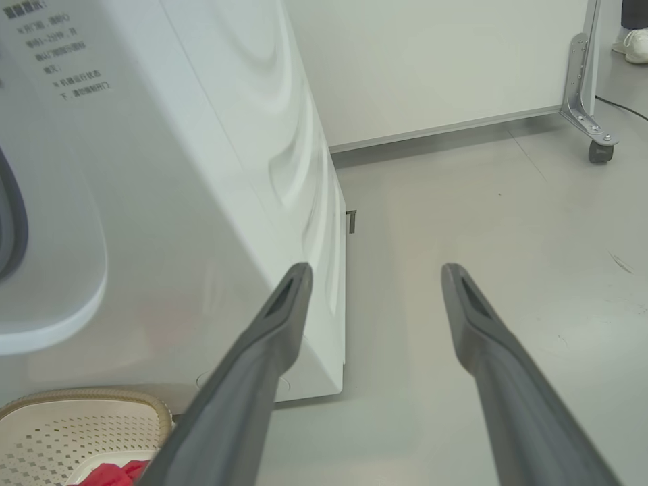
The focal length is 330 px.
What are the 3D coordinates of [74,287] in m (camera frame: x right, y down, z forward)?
(-0.228, 0.042, 0.322)

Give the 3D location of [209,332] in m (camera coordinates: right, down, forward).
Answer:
(-0.113, 0.090, 0.337)

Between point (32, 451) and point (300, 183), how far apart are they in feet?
1.640

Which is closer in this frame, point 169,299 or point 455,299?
point 455,299

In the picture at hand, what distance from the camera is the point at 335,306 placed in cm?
50.6

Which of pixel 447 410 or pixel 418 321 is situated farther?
pixel 418 321

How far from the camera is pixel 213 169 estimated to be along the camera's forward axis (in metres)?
0.237

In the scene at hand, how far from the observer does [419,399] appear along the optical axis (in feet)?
1.373

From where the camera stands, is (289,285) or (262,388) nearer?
(262,388)

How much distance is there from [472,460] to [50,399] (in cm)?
51.7

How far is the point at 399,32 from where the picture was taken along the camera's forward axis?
2.368ft

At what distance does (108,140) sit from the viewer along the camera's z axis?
0.694 ft

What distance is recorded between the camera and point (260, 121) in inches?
13.60

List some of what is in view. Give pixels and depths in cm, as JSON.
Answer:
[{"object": "washer", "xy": [201, 168], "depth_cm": 22.5}]

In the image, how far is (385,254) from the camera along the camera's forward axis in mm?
657

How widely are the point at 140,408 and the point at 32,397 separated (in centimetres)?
15.6

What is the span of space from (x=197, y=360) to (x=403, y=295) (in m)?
0.341

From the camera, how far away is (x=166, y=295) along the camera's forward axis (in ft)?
0.986
